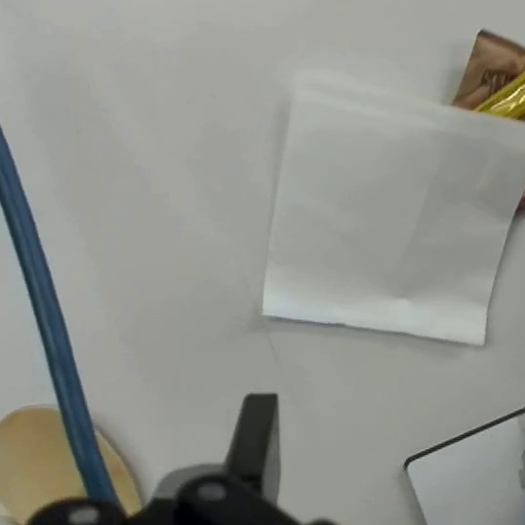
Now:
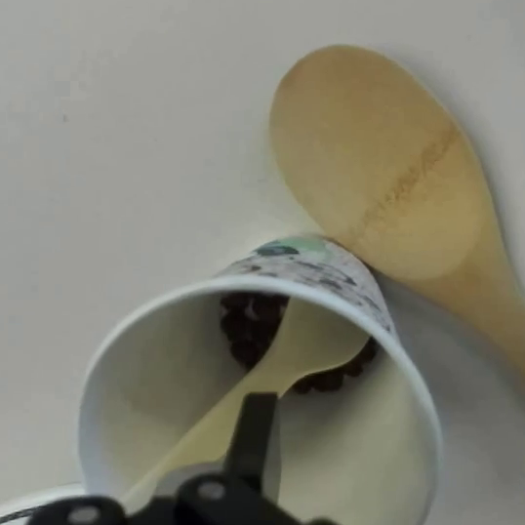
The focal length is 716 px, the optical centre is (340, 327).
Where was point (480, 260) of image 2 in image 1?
out of view
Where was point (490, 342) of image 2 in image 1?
out of view
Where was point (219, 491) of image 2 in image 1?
on the gripper
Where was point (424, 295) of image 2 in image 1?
out of view
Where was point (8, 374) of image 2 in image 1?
out of view
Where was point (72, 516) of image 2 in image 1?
on the gripper
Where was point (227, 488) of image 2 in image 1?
on the gripper
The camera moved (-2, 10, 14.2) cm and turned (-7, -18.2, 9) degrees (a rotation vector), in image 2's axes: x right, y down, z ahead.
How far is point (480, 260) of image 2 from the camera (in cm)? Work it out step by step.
In image 1: out of view, so can't triangulate
Estimated depth ≈ 25.8 cm
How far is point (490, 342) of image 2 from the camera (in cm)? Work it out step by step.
In image 1: out of view, so can't triangulate
Estimated depth ≈ 27.1 cm
